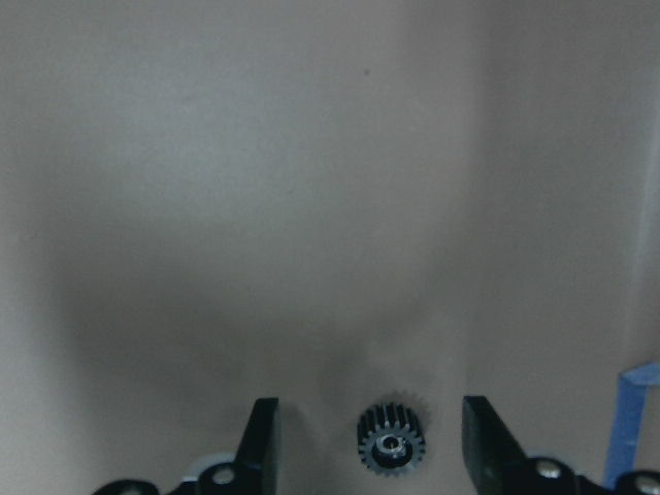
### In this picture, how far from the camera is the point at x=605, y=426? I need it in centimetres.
Approximately 16.3 centimetres.

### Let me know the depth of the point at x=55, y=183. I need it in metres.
0.140 metres or so.

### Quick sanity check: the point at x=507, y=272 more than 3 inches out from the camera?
Yes

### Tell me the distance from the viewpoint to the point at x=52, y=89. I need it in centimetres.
Maybe 13.2 centimetres.

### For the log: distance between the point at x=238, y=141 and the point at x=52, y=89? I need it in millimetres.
The distance is about 53 millimetres.

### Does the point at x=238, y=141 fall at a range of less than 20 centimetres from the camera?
Yes

